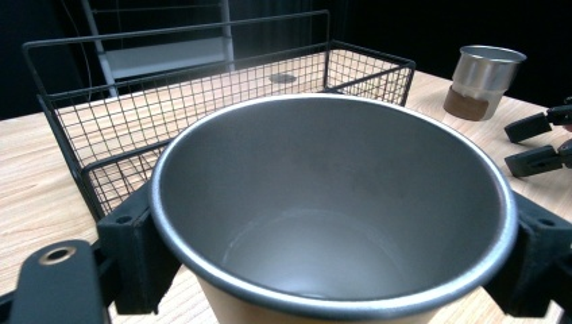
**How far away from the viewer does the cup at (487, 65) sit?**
It's 364mm away.

